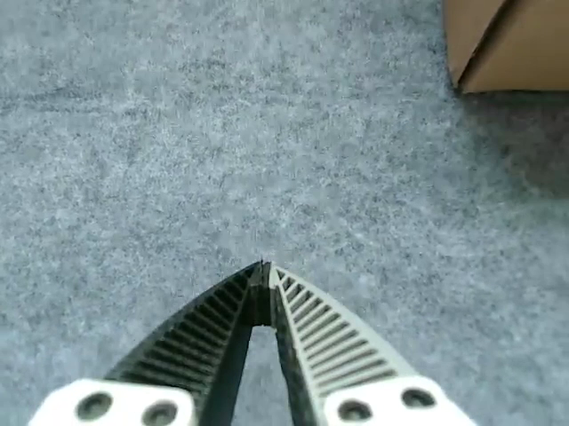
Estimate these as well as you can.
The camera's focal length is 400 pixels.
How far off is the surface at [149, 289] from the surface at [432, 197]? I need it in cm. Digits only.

10.8

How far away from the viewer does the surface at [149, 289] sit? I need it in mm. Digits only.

148

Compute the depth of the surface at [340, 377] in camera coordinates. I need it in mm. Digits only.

81

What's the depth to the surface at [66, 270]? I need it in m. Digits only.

0.153

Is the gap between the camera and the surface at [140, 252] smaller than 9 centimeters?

Nope

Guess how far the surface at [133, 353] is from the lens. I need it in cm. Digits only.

8.7

